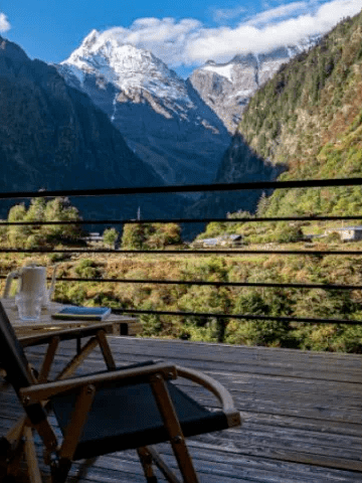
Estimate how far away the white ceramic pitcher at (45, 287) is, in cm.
231.2
